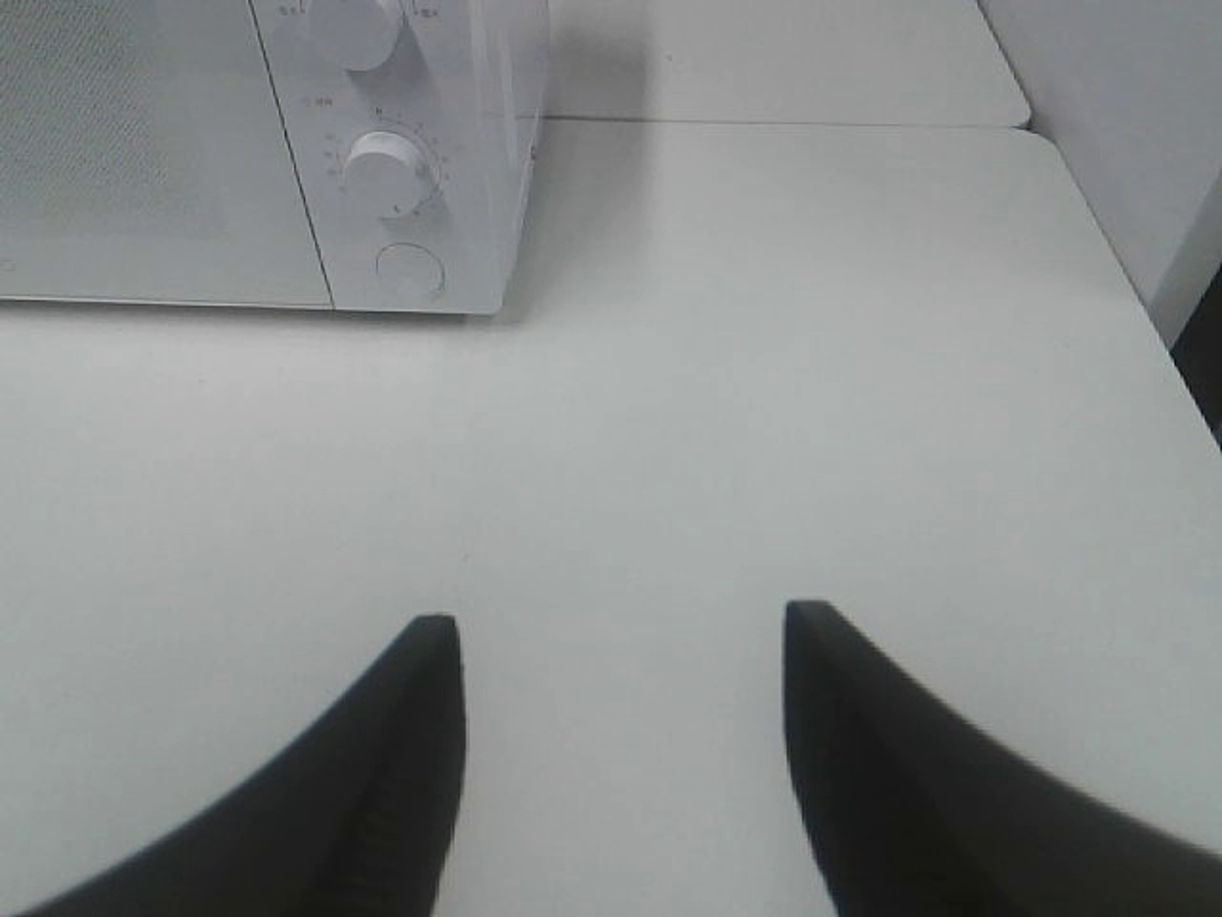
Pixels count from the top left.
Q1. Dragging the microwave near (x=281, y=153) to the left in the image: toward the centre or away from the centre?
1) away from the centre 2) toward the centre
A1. 1) away from the centre

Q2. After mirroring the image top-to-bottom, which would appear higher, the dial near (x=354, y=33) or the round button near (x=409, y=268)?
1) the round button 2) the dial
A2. 1) the round button

